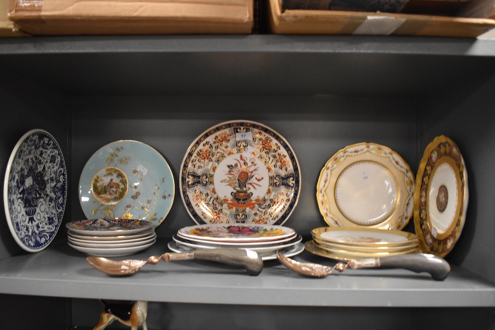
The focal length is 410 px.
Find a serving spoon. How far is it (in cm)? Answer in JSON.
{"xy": [208, 255], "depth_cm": 75.2}
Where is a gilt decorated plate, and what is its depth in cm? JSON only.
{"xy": [263, 256], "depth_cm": 79.1}
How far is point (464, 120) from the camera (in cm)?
82.0
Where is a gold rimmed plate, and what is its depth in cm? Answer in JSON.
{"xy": [440, 197], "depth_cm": 85.1}
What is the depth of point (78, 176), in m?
1.058
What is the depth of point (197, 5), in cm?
67.3
